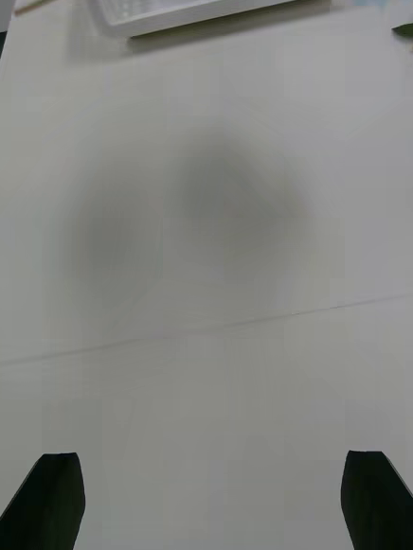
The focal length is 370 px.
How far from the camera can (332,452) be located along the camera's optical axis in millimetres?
262

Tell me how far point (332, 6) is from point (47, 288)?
534mm

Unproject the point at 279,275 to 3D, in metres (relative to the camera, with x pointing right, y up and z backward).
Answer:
(0.066, -0.001, -0.335)

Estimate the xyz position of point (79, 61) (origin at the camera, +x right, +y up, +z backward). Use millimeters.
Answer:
(-192, 324, -560)

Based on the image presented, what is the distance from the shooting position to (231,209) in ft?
1.242

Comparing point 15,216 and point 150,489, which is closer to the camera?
point 150,489

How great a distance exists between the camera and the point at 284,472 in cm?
26.1

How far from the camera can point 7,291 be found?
0.376 meters

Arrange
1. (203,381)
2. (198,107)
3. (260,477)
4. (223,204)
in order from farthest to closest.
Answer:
(198,107)
(223,204)
(203,381)
(260,477)

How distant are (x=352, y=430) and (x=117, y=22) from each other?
576 mm

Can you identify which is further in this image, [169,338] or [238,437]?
[169,338]

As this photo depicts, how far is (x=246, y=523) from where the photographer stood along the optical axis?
0.250 meters

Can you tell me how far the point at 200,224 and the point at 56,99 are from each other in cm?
31.9

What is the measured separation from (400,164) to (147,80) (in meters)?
0.342

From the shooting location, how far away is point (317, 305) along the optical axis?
0.316 m

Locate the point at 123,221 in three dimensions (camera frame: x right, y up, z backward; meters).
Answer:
(-0.088, 0.056, -0.394)

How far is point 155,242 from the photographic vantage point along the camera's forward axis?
375 mm

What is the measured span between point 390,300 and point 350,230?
75 mm

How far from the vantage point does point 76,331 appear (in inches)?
13.42

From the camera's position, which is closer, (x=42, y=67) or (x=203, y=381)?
(x=203, y=381)

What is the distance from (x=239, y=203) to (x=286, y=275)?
0.095 meters

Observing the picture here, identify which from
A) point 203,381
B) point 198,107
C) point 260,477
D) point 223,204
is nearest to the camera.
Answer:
point 260,477

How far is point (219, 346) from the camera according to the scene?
31.2 cm
